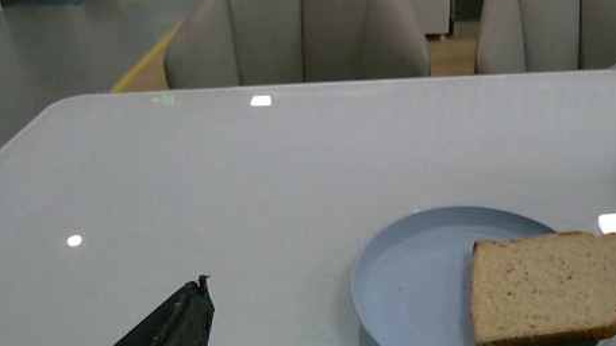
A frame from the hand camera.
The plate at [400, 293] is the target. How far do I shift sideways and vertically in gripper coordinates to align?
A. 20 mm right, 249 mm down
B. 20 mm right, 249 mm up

A

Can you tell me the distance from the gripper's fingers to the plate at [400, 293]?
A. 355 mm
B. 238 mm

A

